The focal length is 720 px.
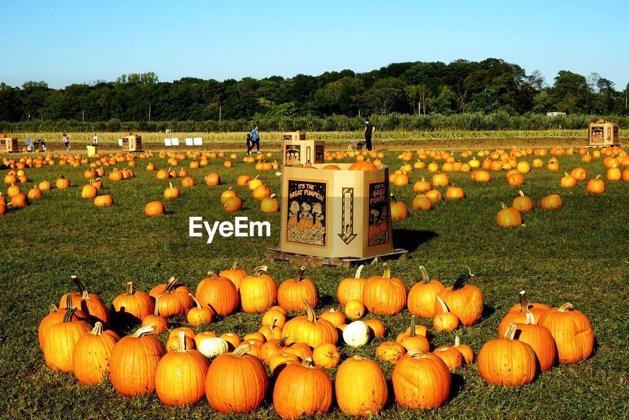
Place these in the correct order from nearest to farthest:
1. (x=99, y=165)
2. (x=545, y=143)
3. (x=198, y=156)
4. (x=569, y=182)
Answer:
(x=569, y=182) < (x=99, y=165) < (x=198, y=156) < (x=545, y=143)

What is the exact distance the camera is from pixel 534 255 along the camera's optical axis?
11.1 meters

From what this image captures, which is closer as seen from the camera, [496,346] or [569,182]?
[496,346]

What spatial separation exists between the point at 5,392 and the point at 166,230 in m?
8.45

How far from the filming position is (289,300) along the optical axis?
8.06 meters

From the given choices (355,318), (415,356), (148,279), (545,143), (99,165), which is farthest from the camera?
(545,143)

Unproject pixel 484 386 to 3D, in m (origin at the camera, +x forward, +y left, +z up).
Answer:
(5.83, -1.38, -1.43)

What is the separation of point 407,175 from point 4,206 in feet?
38.5

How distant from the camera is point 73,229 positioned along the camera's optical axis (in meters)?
14.4

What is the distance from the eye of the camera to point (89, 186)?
20001 mm

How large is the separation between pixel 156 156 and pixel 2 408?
32586mm

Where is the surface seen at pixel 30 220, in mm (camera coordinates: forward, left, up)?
(15658, 6251, -227)

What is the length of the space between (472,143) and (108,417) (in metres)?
41.4

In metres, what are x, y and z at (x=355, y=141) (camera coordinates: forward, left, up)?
(42.13, -2.41, 3.99)

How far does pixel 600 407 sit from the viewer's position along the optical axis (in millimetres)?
5347

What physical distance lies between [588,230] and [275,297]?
722 cm

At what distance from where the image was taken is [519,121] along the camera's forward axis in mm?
59804

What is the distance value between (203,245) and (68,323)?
19.9 ft

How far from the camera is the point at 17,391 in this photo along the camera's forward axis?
5811mm

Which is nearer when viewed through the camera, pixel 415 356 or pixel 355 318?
pixel 415 356

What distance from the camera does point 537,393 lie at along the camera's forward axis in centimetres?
568

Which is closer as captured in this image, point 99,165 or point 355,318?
point 355,318

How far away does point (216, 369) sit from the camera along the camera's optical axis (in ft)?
17.9
